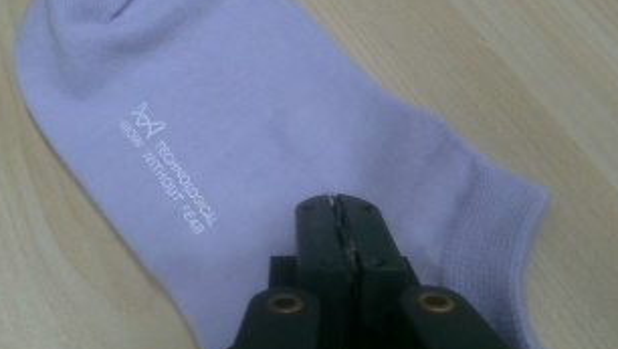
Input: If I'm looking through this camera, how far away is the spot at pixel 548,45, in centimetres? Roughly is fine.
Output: Around 15 centimetres.
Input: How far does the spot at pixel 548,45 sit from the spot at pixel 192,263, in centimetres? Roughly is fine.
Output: Around 13 centimetres.
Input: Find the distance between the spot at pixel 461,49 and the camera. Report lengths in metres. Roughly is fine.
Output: Around 0.15 metres.
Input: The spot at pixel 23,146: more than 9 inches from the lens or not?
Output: No.
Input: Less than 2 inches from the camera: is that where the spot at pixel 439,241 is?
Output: No.
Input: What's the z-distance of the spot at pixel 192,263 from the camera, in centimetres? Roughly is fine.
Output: Around 9 centimetres.
